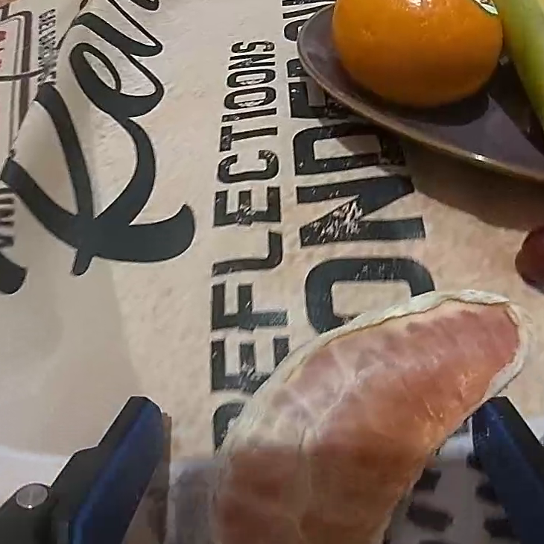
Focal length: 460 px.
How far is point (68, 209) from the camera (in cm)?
15.6
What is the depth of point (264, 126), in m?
0.177
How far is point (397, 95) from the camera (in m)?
0.156
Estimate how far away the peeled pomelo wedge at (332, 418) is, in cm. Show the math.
Physical size ≈ 4.1 cm
Endpoints: (272, 374), (417, 479)
Apparent size = √((417 - 272)² + (479 - 374)²) = 179 px
Distance from the camera = focal length · physical size / apparent size = 460 · 4.1 / 179 = 10.5 cm
